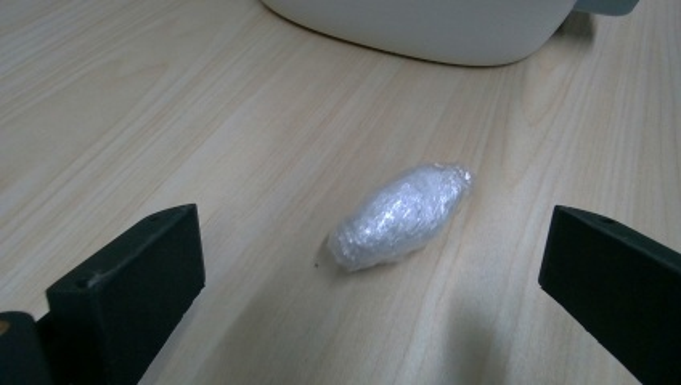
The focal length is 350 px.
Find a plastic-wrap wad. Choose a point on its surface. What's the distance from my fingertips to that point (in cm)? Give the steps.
Where the fingertips would meet: pixel (370, 215), depth ≈ 11.4 cm
Plastic-wrap wad: pixel (403, 215), depth ≈ 11.2 cm
Forward = object depth - fingertip depth = 11.2 - 11.4 = -0.2 cm
Right of the fingertips ≈ 1.1 cm
Down from the fingertips ≈ 0.0 cm
Straight-line distance = √(forward² + right² + down²) = √((-0.2)² + 1.1² + 0.0²) = 1.1 cm
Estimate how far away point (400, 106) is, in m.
0.16
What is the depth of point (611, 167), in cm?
14.9
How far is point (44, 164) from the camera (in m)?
0.14
